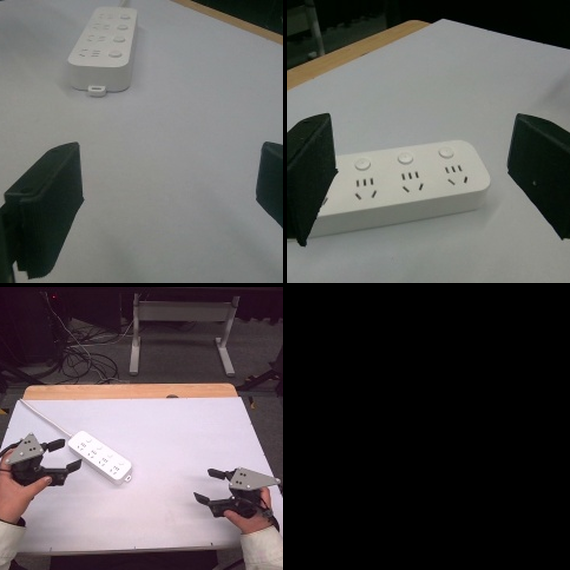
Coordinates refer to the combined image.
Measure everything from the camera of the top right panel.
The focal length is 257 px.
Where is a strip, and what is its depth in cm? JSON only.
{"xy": [402, 184], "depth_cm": 23.4}
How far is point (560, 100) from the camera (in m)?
0.384
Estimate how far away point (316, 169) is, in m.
0.091
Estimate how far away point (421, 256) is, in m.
0.216
